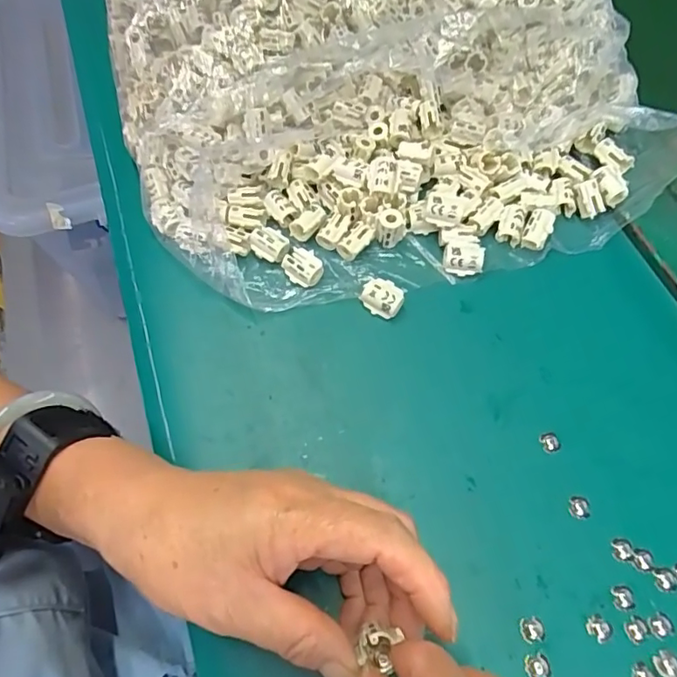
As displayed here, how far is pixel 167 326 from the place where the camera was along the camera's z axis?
314mm

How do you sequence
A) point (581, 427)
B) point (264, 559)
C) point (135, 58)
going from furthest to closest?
point (135, 58)
point (581, 427)
point (264, 559)

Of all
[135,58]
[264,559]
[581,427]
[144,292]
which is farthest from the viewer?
[135,58]

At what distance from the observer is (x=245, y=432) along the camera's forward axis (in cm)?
28.5

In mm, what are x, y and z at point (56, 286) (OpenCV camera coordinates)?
(-673, -125, 1263)

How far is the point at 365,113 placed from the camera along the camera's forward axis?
35.9 cm

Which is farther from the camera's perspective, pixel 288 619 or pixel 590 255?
pixel 590 255

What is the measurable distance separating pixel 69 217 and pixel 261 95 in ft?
1.93

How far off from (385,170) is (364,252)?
5.0 centimetres

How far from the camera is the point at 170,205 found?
1.094ft

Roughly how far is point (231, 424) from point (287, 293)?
0.276ft

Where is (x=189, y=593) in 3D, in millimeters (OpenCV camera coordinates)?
(-55, 93, 200)

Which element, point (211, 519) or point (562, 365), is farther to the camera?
point (562, 365)

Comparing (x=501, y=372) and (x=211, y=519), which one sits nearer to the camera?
(x=211, y=519)

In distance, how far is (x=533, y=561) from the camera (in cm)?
26.0

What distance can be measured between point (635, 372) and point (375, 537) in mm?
191

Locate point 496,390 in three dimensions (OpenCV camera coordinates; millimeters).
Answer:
(85, 28, 299)

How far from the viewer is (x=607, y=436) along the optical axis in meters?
0.29

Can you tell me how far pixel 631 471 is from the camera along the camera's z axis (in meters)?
0.28

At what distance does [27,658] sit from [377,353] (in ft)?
0.69

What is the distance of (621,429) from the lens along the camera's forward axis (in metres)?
0.29

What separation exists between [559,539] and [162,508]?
18.3 centimetres

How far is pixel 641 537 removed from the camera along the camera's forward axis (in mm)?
266
